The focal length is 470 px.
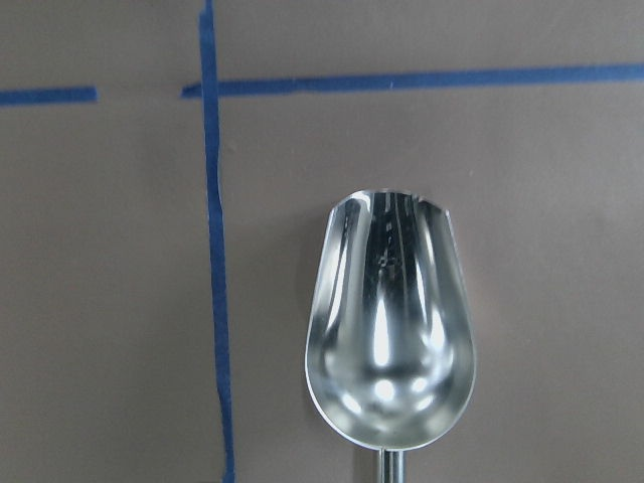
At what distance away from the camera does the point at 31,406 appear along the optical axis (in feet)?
1.031

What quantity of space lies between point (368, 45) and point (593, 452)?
0.997 feet

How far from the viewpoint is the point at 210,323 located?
30.6 cm

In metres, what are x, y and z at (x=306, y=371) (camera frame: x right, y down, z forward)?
(-0.011, 0.083, 0.294)

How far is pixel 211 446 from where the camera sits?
314 millimetres

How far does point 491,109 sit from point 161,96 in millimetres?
207

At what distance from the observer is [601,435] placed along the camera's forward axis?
12.15 inches

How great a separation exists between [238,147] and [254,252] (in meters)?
0.067

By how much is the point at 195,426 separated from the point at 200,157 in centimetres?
17.9

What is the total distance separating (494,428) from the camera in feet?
1.014

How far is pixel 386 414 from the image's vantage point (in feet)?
0.923

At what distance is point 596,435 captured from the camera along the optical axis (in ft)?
1.013

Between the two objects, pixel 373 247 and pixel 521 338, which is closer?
pixel 373 247

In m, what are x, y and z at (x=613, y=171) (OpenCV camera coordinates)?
(0.183, -0.043, 0.293)

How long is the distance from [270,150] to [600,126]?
207mm

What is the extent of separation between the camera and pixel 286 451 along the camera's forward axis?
0.313 metres

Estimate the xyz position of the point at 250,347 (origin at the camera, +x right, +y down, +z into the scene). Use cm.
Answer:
(-4.8, 7.1, 30.7)

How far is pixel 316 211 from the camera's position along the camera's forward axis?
0.979 ft

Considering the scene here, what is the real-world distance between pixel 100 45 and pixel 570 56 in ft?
0.956

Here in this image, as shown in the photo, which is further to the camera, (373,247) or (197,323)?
(197,323)

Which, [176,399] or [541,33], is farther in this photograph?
[176,399]
